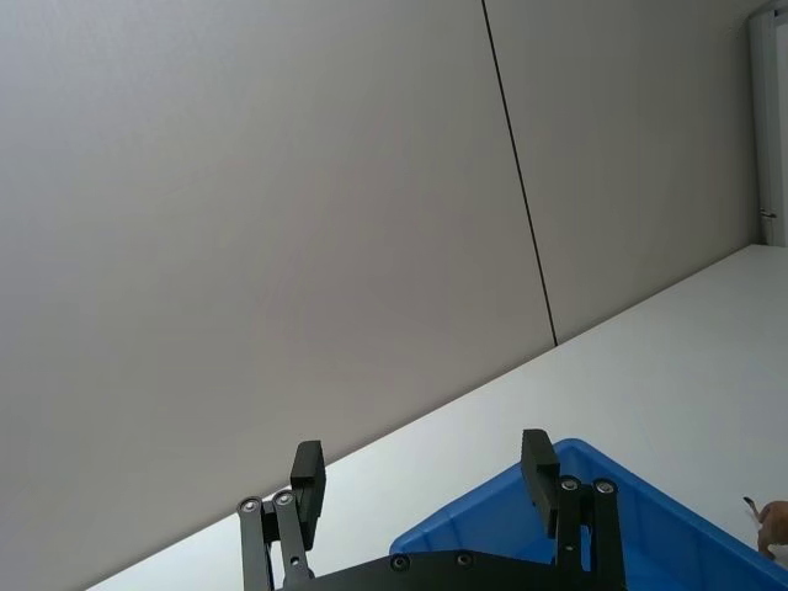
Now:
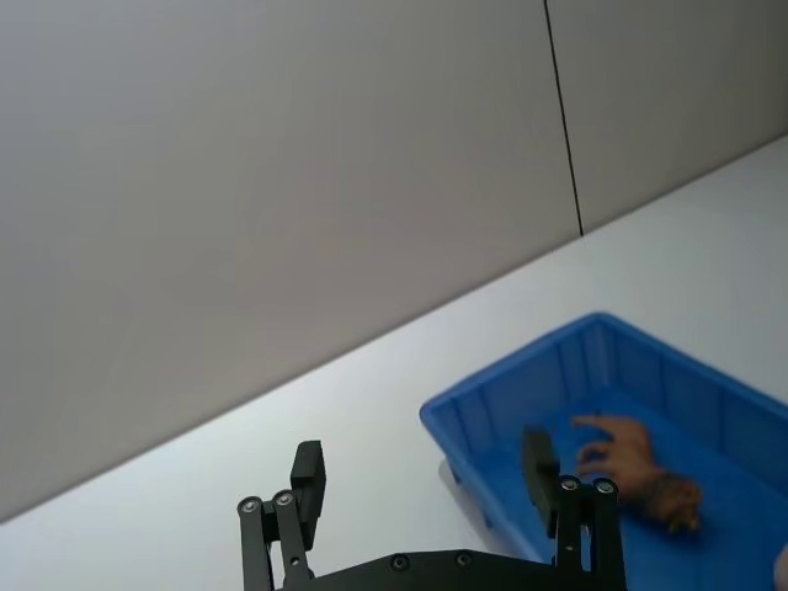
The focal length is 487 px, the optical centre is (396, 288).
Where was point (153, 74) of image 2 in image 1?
[139, 195]
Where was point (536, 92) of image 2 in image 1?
[506, 212]
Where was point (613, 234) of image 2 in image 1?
[586, 344]
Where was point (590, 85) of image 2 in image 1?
[557, 205]
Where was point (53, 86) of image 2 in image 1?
[40, 206]
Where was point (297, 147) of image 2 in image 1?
[275, 262]
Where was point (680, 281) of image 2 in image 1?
[652, 397]
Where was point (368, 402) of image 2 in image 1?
[338, 526]
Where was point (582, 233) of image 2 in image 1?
[556, 342]
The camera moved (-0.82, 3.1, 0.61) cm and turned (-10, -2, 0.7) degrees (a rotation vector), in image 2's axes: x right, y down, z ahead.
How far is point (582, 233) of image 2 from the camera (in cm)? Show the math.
Same point in image 1: (556, 342)
Lens distortion: small
Corrected for the turn = (556, 342) rotated by (10, 2, -0.7) degrees = (575, 255)
Parallax in y = 255 - 233 = 22 px
Pixels from centre = 255 - 288 = -33 px
Depth = (focal length * move down - pixels from centre * move ahead) / parallax = (487 * 3.1 - (-33) * 0.61) / 22 = (1509.7 - (-20.13)) / 22 = 1529.83 / 22 = 69.5 cm
